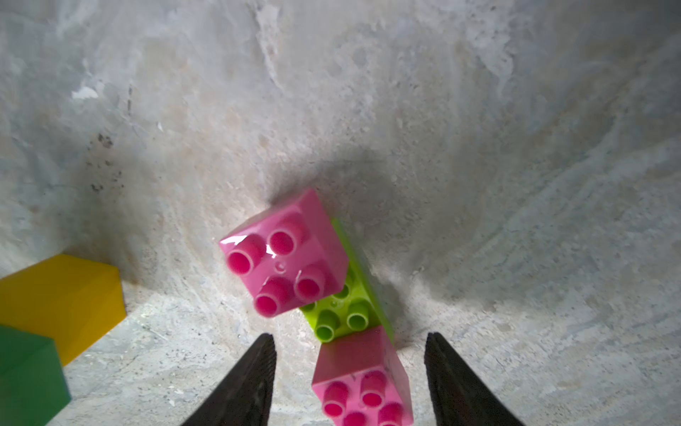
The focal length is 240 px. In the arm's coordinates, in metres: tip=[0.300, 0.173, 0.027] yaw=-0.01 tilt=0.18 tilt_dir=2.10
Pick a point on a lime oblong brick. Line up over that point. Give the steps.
Lime oblong brick: at (342, 310)
Spot straight below the gripper: (348, 346)
Gap right in the picture ≈ -0.003 m
Gap up in the picture ≈ 0.008 m
Picture right, in the arm's axes = (cos(yaw), sin(yaw)) = (cos(-0.01), sin(-0.01)) = (1.000, -0.010)
Picture up, in the arm's axes = (-sin(yaw), cos(yaw)) = (0.010, 1.000)
Move = gap right × picture right + gap up × picture up = -0.003 × (1.000, -0.010) + 0.008 × (0.010, 1.000) = (-0.003, 0.008) m
New position = tip + move = (0.300, 0.173) + (-0.003, 0.008) = (0.297, 0.181) m
Distance to move = √((-0.003)² + 0.008²) = 0.009 m
Lined up before the move (within 0.02 m)? 0.009 < 0.02, so yes
